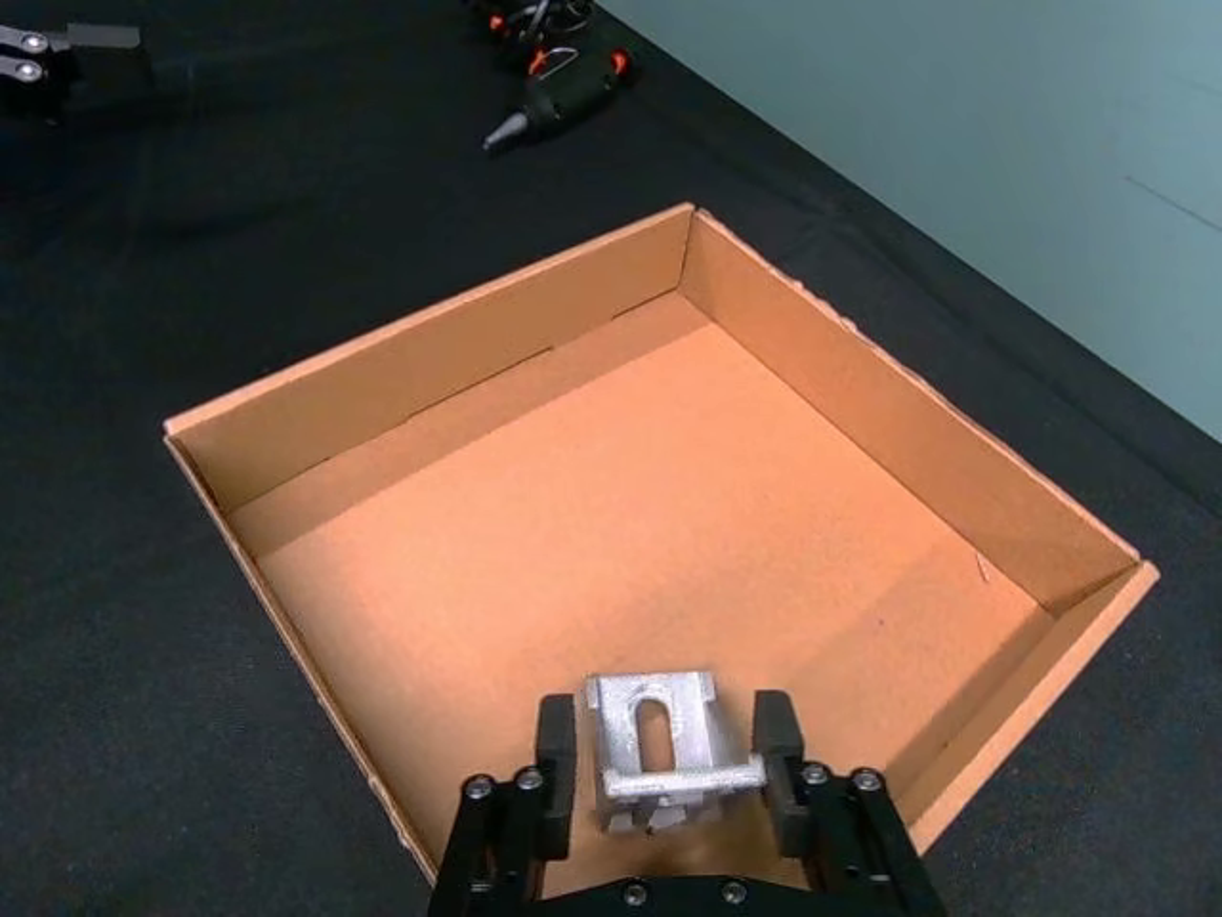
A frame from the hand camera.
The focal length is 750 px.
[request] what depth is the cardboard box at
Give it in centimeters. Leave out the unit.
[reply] 26.9
